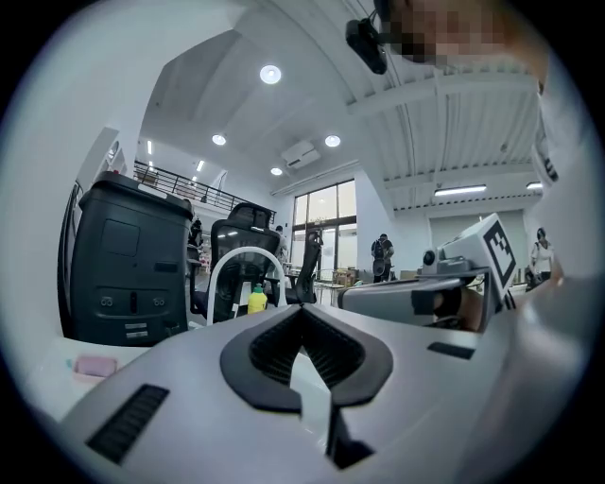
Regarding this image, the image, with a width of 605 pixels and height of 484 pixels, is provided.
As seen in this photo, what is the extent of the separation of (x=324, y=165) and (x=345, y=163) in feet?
2.652

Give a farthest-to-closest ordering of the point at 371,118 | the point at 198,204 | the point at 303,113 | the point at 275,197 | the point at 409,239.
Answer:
the point at 275,197, the point at 198,204, the point at 409,239, the point at 303,113, the point at 371,118

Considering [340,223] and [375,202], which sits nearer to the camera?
[375,202]

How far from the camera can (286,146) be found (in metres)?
4.426

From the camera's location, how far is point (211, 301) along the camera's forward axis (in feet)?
1.010

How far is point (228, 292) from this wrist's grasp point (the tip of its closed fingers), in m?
0.907

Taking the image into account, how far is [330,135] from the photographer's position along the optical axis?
3.750m

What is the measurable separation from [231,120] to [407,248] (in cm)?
646.9

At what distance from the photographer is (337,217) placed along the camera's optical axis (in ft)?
18.018

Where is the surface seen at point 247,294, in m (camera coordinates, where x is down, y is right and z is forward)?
(0.351, -0.339, 0.837)

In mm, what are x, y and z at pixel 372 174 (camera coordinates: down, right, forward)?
(-1105, 1227, 2162)

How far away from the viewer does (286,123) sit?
3.470 meters

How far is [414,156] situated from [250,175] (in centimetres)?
581.5

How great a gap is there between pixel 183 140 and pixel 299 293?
19.960ft

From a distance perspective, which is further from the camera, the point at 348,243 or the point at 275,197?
the point at 275,197

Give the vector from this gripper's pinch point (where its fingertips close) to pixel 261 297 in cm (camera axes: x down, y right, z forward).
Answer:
(12.8, -13.1, 30.7)

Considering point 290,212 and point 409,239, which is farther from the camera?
point 290,212

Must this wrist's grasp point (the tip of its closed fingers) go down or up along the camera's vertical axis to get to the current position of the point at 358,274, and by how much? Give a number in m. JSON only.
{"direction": "down", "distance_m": 1.093}

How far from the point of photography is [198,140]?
3.731 meters

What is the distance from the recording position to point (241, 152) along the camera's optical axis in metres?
4.653

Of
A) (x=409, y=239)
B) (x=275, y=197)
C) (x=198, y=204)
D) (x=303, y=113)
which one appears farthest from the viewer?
(x=275, y=197)

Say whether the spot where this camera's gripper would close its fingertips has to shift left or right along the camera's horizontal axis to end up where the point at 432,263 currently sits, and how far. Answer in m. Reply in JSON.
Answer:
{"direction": "right", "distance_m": 0.139}

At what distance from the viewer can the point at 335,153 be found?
14.803 feet

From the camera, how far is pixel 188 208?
1.870 feet

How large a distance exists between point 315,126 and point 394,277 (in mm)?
4899

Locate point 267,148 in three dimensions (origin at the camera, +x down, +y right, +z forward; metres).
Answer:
(-3.218, -1.203, 4.520)

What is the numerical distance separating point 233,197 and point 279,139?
9.235 feet
